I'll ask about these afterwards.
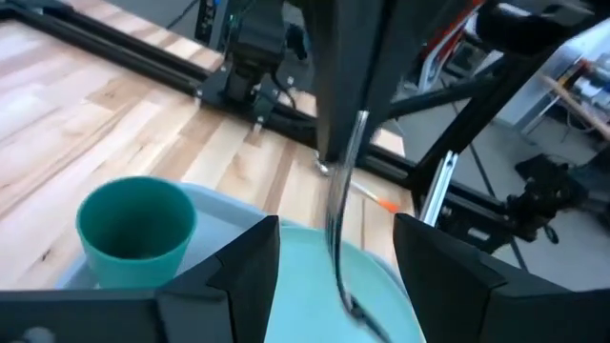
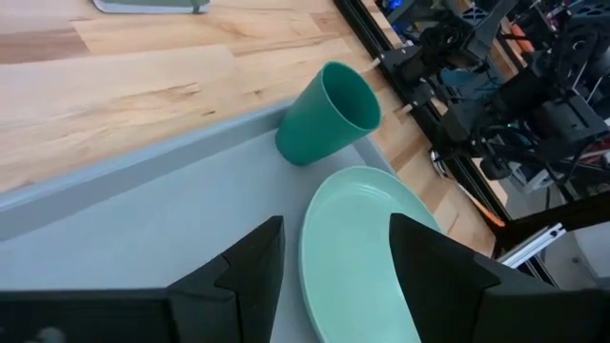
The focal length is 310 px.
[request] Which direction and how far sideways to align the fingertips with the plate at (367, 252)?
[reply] right by 0.059 meters
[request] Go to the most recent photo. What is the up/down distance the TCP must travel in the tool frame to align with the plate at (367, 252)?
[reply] down by 0.154 meters
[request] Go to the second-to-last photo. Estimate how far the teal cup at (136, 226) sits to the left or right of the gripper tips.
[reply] left by 0.166 meters
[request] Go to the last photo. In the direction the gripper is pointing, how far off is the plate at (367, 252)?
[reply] around 0.212 meters
